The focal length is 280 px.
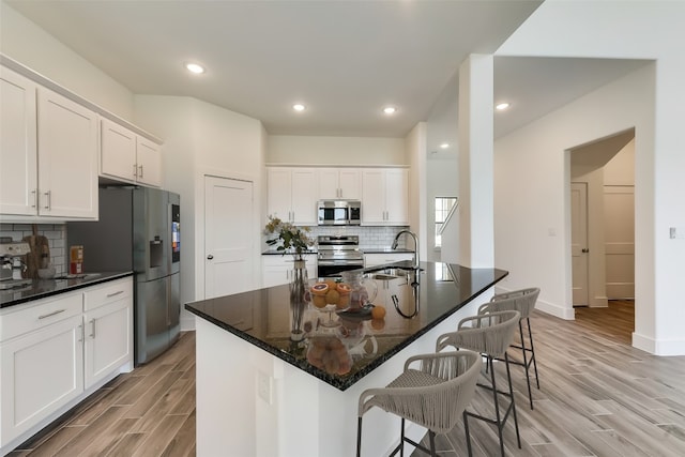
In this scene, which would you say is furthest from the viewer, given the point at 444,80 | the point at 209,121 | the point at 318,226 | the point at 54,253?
the point at 318,226

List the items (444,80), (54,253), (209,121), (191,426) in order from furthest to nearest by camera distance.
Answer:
(209,121) > (444,80) > (54,253) > (191,426)

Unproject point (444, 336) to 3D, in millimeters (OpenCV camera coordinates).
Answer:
(511, 541, 1411)

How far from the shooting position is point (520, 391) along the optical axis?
2217 mm

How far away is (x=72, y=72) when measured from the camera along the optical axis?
2.59 meters

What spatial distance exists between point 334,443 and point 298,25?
8.88 ft

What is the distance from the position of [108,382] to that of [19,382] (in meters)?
0.91

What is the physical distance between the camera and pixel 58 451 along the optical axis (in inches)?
65.6

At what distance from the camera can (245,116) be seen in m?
4.04

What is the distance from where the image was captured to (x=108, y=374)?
90.0 inches

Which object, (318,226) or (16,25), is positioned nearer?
(16,25)

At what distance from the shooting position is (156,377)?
8.03 ft

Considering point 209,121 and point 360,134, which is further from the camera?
point 360,134

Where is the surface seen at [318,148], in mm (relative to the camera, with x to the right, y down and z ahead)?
(-428, -1427, 5016)

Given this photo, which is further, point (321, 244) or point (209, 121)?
point (321, 244)

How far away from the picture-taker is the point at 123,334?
8.06 feet

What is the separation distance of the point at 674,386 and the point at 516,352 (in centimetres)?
109

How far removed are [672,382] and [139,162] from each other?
5.28 metres

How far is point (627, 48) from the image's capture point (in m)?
2.81

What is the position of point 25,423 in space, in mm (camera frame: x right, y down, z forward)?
(-1828, 1122, 1625)

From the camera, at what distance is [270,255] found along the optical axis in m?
4.23

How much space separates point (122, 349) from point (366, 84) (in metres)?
3.52

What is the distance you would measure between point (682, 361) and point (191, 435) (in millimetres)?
4295
